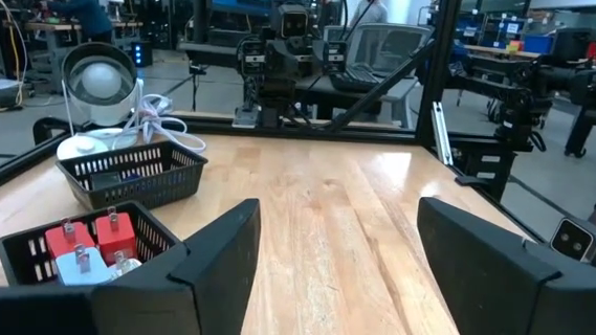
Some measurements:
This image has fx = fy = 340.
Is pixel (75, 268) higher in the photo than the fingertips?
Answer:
No.
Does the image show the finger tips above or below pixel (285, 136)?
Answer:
Below.
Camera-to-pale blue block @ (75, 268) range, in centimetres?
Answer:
24.9 centimetres.
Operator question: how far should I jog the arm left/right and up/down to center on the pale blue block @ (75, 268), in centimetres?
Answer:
18.2 centimetres left / 11.3 centimetres down.
